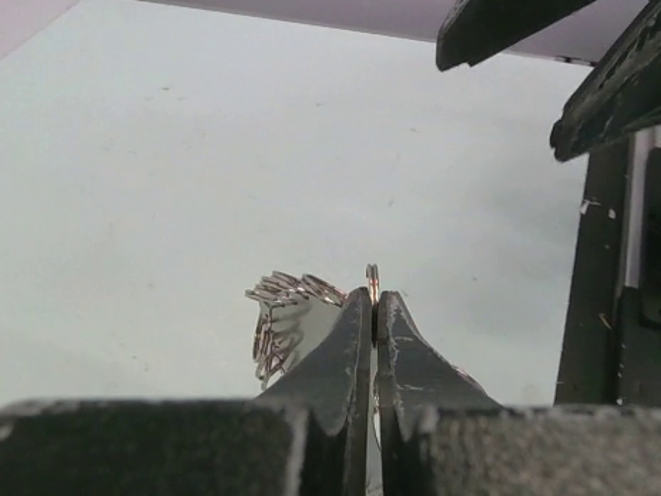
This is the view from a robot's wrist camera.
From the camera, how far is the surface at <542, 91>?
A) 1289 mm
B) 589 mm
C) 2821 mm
B) 589 mm
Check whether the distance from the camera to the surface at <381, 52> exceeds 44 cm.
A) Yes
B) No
A) Yes
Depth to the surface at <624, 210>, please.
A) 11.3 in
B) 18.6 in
B) 18.6 in
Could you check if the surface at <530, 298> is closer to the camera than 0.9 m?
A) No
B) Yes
B) Yes
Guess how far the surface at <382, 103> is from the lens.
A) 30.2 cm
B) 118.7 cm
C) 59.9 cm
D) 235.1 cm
C) 59.9 cm
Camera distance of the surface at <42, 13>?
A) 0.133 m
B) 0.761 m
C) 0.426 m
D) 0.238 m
B) 0.761 m
